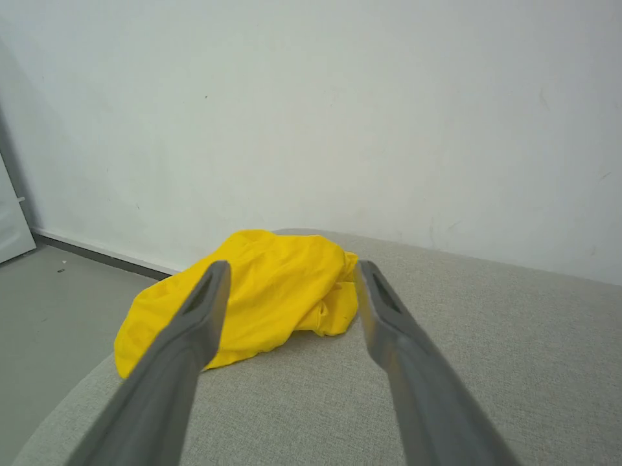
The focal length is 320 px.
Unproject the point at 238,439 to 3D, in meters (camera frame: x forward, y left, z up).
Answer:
(0.232, 0.053, -0.151)

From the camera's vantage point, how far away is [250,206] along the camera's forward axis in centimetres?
76.8

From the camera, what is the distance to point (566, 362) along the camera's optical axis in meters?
0.275

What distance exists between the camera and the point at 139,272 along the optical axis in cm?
107.8

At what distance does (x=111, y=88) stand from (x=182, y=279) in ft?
2.283

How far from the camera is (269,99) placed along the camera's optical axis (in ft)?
2.075

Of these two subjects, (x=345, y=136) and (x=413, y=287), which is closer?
(x=413, y=287)

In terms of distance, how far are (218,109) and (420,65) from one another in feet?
1.379

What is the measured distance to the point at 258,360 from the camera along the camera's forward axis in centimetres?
29.0

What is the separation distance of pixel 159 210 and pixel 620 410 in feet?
3.145

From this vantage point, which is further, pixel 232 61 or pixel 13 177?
pixel 13 177

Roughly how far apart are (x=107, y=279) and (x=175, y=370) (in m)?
1.192

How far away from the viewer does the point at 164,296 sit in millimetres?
324

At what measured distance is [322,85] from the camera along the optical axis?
22.94 inches

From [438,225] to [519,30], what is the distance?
1.088 ft

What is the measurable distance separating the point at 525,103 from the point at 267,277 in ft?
1.549

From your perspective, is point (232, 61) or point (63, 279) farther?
point (63, 279)

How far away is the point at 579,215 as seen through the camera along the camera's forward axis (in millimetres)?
514

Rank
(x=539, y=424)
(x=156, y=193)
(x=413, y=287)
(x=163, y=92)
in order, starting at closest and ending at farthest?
1. (x=539, y=424)
2. (x=413, y=287)
3. (x=163, y=92)
4. (x=156, y=193)

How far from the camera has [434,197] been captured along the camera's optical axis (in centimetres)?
59.5

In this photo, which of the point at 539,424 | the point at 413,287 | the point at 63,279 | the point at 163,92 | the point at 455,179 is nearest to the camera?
the point at 539,424

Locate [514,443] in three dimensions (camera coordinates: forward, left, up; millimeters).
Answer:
(219, -140, -145)

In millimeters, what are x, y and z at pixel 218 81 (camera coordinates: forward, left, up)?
(656, 195, 319)
